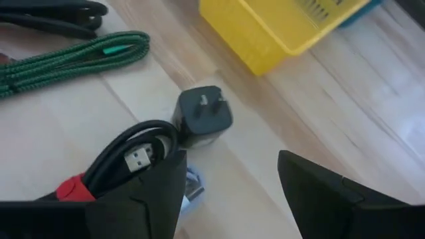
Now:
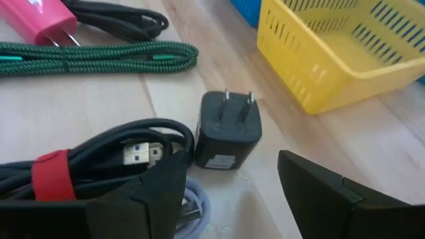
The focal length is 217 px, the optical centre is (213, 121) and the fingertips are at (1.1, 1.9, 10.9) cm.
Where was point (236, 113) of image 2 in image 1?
[209, 107]
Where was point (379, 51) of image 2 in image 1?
[311, 7]
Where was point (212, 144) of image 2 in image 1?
[196, 136]
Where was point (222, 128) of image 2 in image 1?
[202, 123]
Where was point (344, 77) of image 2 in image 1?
[285, 53]
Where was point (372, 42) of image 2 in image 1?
out of view
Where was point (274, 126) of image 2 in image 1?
[232, 93]
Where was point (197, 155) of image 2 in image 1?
[182, 140]
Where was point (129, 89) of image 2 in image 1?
[92, 93]
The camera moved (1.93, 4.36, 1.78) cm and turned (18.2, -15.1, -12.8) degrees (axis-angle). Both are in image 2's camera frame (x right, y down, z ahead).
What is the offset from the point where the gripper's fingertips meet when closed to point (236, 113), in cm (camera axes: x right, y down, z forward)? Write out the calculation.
Match in image 1: (209, 107)
Lens distortion: small
With the camera's turn undone = (209, 107) rotated by (-18.2, 15.1, 12.8) degrees = (263, 184)
Parallax in y = 184 - 113 = 71 px
Pixels from centre = 184 - 121 = 63 px
Depth = (focal length * move down - pixels from centre * move ahead) / parallax = (217 * 4.36 - 63 * 1.78) / 71 = (946.12 - 112.14) / 71 = 833.98 / 71 = 11.7 cm
Right of the camera = (x - centre x) * depth / focal length = (236 - 213) * 11.7 / 217 = 1.2 cm
Down from the camera = (y - centre y) * depth / focal length = (113 - 121) * 11.7 / 217 = -0.4 cm
From the fingertips = (right, down, depth) - fingertips = (1.2, -0.4, 11.7) - (1.1, 1.9, 10.9) = (0.1, -2.3, 0.8) cm
Between the fingers? no
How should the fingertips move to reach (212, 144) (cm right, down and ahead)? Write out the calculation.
Match in image 1: (196, 136)
Lens distortion: small
With the camera's turn undone = (196, 136) rotated by (-18.2, 15.1, 12.8) degrees = (243, 212)
Parallax in y = 212 - 144 = 68 px
Pixels from centre = 212 - 121 = 91 px
Depth = (focal length * move down - pixels from centre * move ahead) / parallax = (217 * 4.36 - 91 * 1.78) / 68 = (946.12 - 161.98) / 68 = 784.14 / 68 = 11.5 cm
Right of the camera = (x - centre x) * depth / focal length = (212 - 213) * 11.5 / 217 = -0.1 cm
Down from the camera = (y - centre y) * depth / focal length = (144 - 121) * 11.5 / 217 = 1.2 cm
From the fingertips = (right, down, depth) - fingertips = (-0.1, 1.2, 11.5) - (1.1, 1.9, 10.9) = (-1.2, -0.7, 0.6) cm
Between the fingers? maybe
